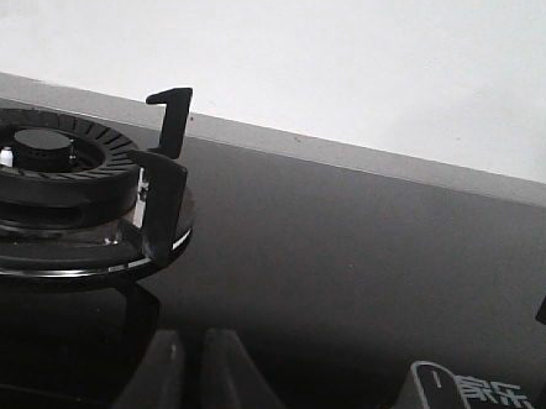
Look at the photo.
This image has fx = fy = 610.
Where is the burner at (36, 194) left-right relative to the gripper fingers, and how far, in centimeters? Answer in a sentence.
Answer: The arm's lateral step to align the jaws with the burner at (36, 194) is 7 cm to the left.
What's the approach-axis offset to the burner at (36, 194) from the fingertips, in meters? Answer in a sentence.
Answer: Moving straight along its axis, the tool tip reaches the level of the burner at (36, 194) after 0.17 m.
